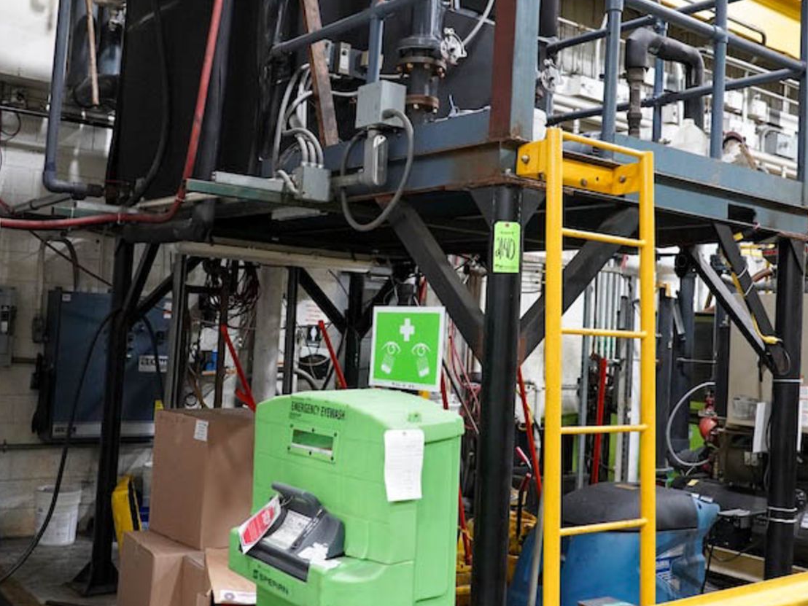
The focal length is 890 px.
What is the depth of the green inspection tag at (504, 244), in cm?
290.4
